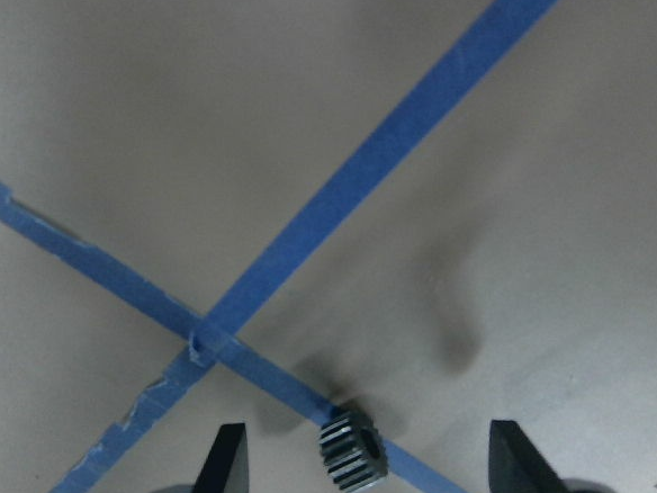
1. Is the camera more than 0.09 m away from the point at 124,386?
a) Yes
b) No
a
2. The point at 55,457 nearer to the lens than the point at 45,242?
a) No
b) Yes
a
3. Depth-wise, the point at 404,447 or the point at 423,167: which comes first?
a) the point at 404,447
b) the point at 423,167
b
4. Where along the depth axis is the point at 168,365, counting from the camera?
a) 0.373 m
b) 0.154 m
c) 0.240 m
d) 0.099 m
b
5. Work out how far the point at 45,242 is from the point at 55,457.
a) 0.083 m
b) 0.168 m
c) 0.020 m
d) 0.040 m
a
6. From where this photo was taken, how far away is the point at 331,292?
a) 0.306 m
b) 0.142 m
b
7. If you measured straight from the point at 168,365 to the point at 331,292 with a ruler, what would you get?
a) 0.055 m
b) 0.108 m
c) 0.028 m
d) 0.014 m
a
